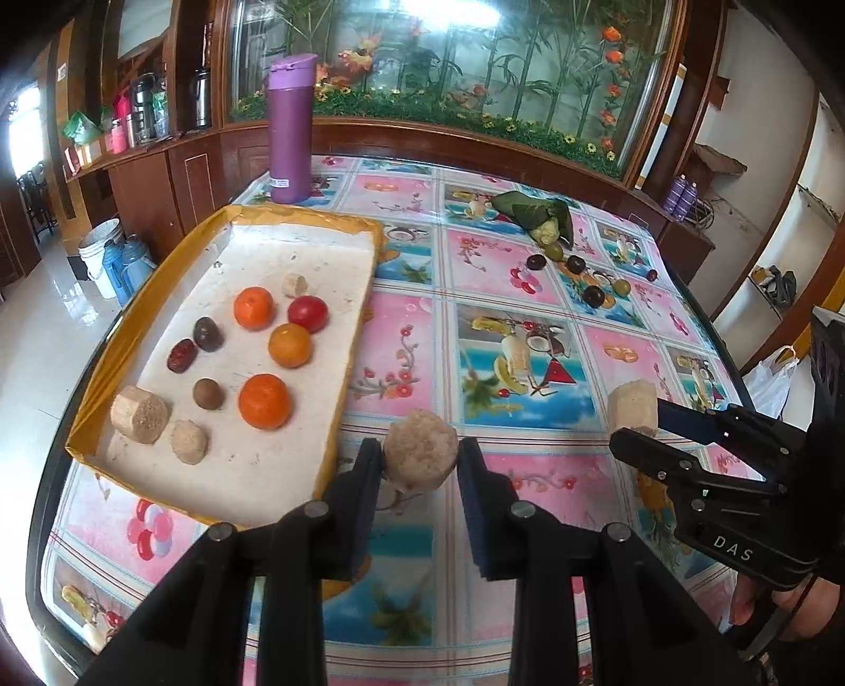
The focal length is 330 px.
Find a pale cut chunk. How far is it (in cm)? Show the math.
Position in the image: (420, 449)
Opposite edges: (382, 453), (458, 449)
Size in the image = sqrt((458 - 382)^2 + (453 - 449)^2) = 76 px
Real size ≈ 2.8 cm
Depth = focal length * real size / size in the image = 330 * 2.8 / 76 = 12.2 cm
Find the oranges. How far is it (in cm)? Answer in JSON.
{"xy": [264, 401], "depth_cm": 17.9}
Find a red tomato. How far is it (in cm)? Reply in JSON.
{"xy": [308, 313], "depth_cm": 23.5}
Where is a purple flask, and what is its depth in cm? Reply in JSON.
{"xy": [289, 130], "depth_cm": 31.7}
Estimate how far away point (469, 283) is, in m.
0.33
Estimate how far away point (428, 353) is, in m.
0.26
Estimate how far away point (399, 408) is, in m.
0.23
